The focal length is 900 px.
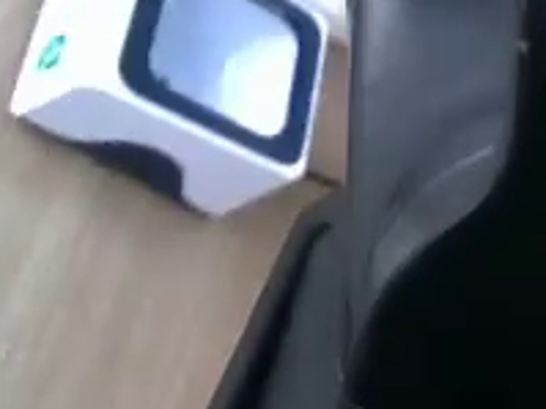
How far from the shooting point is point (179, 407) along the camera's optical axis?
16.25 inches

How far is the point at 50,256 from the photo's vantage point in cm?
39.2

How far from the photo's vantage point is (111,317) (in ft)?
1.321

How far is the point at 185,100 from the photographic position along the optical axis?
0.385 metres

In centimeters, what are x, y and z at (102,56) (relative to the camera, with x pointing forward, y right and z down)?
(36.8, -6.4, -5.7)

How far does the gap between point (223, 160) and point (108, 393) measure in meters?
0.112

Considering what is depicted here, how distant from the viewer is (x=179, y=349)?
42.1 centimetres

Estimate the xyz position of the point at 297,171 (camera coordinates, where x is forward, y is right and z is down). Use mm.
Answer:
(411, 13, -15)

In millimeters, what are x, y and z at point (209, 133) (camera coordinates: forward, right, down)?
(391, -25, -30)

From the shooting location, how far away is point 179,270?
1.419ft

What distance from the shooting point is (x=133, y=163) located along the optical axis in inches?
16.40

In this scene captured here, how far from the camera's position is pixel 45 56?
1.284 ft

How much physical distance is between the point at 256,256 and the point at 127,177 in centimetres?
7.9

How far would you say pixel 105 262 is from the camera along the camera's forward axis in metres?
0.407
